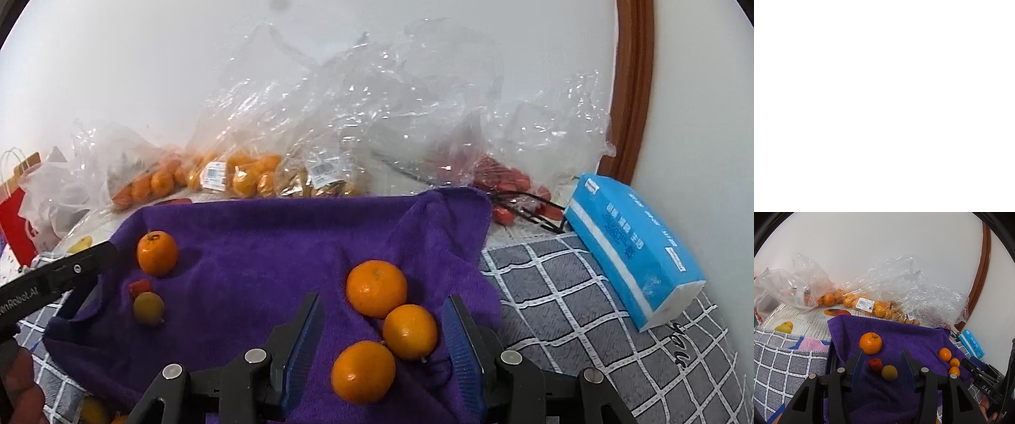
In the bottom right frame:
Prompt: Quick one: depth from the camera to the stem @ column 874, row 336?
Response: 177 mm

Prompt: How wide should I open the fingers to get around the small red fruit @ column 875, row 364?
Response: 24 mm

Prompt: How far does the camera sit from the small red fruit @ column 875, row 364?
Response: 151 mm

